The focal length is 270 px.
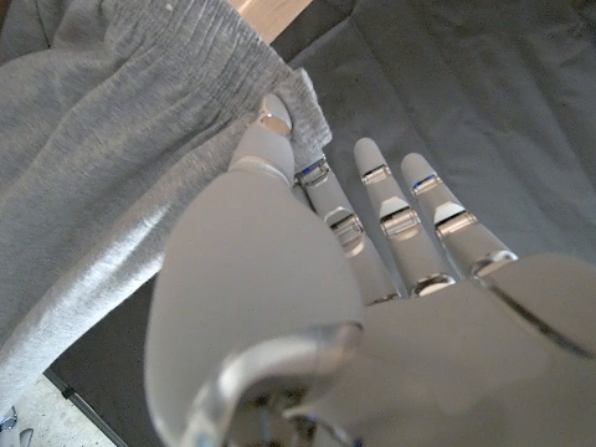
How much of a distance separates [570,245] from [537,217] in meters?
0.095

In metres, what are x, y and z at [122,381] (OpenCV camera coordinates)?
(-0.503, 0.419, 0.778)

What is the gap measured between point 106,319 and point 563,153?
1.141m

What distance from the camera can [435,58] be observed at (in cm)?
57.0

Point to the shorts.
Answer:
[52,212]

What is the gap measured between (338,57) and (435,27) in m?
0.197

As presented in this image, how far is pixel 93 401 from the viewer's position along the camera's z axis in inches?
31.74

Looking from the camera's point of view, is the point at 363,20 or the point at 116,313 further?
the point at 116,313

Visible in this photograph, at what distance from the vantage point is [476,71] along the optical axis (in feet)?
1.853

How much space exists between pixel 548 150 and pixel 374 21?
434 millimetres

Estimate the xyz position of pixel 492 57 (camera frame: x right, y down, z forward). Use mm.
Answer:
(389, -303, 558)

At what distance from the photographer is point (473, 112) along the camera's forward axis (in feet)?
1.889

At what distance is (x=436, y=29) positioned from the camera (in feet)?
1.848

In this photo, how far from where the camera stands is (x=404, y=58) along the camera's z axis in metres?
0.576

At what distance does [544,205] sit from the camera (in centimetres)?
58.2

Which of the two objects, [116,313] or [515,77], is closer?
[515,77]

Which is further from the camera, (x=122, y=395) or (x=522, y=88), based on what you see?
(x=122, y=395)

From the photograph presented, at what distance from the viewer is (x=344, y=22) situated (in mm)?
579
